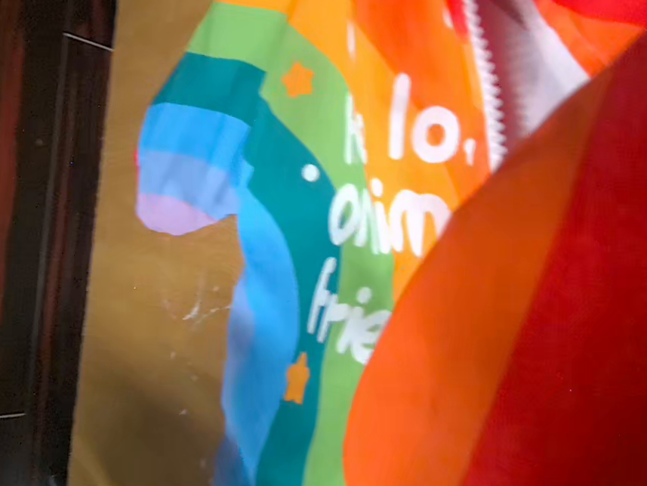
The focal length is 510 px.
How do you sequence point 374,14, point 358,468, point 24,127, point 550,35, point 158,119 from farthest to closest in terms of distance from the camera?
1. point 24,127
2. point 158,119
3. point 374,14
4. point 550,35
5. point 358,468

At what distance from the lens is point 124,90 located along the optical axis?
1.983 ft

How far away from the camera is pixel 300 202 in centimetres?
25.1

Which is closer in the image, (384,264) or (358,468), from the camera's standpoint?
(358,468)

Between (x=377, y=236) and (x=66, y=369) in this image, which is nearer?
(x=377, y=236)

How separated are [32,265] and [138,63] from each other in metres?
0.295

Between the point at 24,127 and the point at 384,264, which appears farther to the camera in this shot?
the point at 24,127

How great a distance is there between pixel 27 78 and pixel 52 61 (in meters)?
0.036

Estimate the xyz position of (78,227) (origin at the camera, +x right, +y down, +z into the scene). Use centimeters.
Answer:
(-31.7, -1.7, 72.2)

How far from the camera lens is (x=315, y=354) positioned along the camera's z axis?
230mm

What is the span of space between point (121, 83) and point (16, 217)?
215mm

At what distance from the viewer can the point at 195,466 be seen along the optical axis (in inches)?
14.71

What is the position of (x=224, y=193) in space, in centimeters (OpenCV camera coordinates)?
(-6.4, -3.1, 35.6)

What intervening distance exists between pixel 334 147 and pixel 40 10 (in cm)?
61.9

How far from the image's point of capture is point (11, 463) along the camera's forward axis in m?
0.689

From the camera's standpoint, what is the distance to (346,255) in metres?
0.228

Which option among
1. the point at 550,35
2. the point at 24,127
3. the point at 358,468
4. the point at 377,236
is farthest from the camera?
the point at 24,127

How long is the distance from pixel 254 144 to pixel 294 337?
9.3 centimetres

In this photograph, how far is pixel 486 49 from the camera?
0.154 m

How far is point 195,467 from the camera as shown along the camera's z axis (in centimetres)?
37.4

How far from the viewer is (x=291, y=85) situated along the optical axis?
24.4cm

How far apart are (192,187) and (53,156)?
400 millimetres

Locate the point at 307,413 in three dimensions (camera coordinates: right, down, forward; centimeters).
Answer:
(-0.5, 7.2, 22.7)
